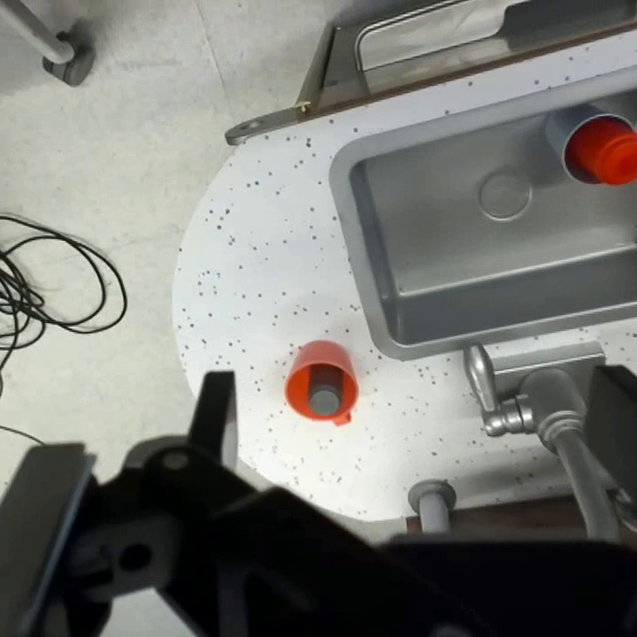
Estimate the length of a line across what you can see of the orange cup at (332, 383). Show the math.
Real size ≈ 5.5 cm
Edges: (290, 371), (358, 391)
Size in pixels = √((358 − 290)² + (391 − 371)²) = 71 px
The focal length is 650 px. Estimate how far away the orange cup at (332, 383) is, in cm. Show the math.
Distance = focal length × real size ÷ size in pixels = 650 × 5.5 ÷ 71 = 50.4 cm
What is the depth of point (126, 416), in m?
1.333
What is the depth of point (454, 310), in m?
0.551
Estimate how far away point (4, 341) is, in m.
1.262
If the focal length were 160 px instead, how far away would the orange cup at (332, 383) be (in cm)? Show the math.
Distance = focal length × real size ÷ size in pixels = 160 × 5.5 ÷ 71 = 12.4 cm
